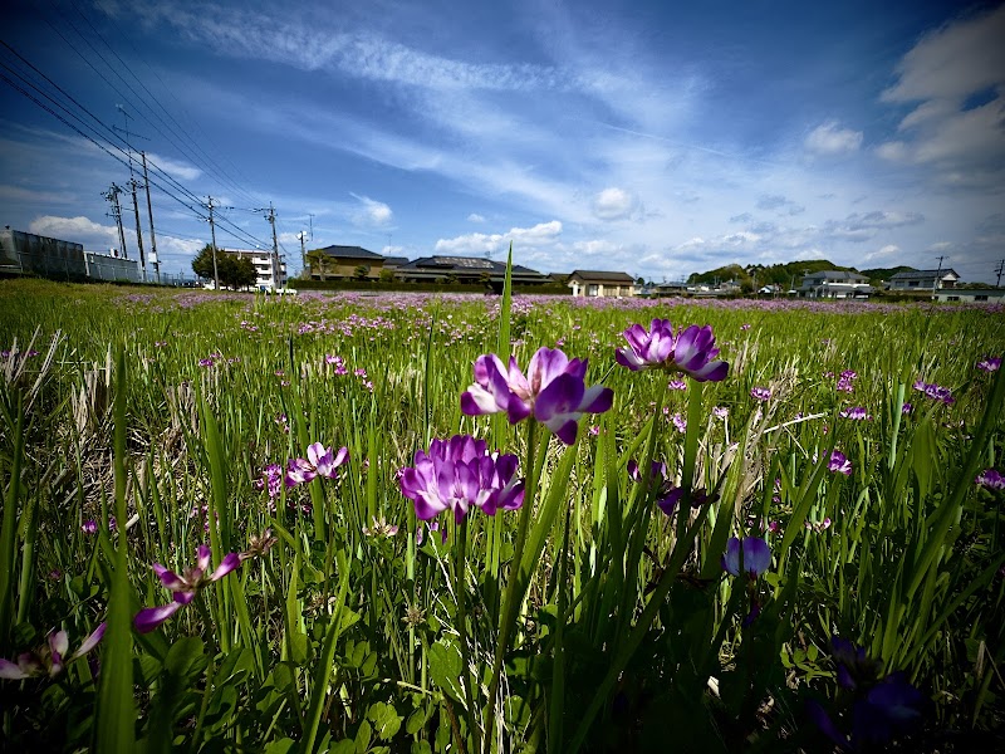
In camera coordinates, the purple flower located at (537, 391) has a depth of 93 mm.
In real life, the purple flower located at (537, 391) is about 26 mm long.
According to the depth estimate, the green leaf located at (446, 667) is 94 mm from the camera.
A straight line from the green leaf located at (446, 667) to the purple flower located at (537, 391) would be 54 mm long.
